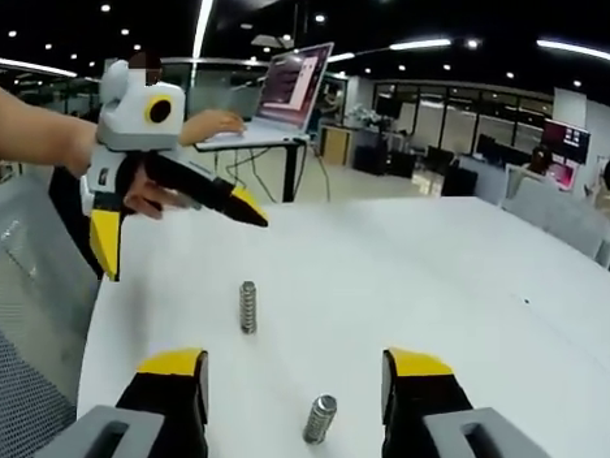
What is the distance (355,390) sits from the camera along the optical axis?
0.207m

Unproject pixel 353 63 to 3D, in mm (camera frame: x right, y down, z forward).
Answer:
(1066, -3473, 5002)

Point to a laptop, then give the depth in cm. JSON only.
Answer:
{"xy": [294, 81], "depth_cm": 66.6}

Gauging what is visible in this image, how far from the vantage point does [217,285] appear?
328mm

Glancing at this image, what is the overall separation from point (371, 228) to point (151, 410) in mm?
537

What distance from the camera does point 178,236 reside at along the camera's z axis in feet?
1.432

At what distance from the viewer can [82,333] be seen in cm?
22.0

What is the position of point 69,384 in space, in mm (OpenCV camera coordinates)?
(-224, 151, 160)

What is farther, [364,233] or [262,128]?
[262,128]

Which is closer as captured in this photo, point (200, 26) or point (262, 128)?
point (262, 128)

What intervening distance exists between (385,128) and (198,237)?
17.391 ft

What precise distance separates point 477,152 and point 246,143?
4866 mm

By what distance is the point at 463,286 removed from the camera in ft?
1.243

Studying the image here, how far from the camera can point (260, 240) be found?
45.8 cm

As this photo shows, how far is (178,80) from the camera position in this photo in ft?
14.621

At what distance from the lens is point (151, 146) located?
0.223 meters

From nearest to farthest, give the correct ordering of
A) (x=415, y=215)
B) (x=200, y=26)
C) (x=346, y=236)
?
(x=346, y=236), (x=415, y=215), (x=200, y=26)

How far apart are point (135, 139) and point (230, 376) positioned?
224 millimetres
